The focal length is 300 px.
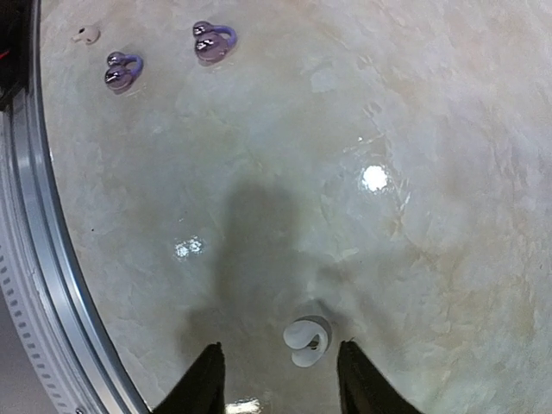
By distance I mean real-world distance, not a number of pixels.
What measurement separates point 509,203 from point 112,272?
25.2cm

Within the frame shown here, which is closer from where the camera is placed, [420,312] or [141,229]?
[420,312]

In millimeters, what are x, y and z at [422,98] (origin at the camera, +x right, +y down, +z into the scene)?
(80, -59, 141)

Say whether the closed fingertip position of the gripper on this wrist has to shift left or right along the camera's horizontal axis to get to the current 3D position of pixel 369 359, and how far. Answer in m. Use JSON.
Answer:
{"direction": "right", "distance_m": 0.052}

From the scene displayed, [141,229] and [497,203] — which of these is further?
[141,229]

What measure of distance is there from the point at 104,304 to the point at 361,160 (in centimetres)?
19.1

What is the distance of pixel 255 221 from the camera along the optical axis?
0.16 metres

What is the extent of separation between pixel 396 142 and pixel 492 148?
0.199 ft

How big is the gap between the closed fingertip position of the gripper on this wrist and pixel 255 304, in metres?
0.07

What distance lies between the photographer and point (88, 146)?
174 mm

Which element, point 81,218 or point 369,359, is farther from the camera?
point 81,218

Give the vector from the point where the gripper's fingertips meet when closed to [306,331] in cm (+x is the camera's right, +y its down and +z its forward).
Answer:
(1.5, 1.5, 5.4)

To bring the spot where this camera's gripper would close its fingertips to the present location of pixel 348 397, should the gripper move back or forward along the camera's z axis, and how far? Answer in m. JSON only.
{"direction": "back", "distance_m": 0.024}

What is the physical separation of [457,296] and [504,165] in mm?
81

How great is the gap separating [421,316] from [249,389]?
0.370 ft

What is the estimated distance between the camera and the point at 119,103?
17.0 centimetres

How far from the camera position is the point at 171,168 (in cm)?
16.4

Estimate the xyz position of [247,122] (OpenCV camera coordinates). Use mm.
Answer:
(-16, -46, 156)

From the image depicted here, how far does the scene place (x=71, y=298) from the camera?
7.11 inches

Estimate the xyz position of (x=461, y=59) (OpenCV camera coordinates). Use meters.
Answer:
(0.110, -0.087, 0.136)

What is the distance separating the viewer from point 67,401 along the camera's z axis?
18.7 centimetres

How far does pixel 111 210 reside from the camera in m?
0.17

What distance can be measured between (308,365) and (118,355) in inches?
5.43

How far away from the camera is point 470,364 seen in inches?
5.44

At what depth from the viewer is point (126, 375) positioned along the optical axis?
0.17m
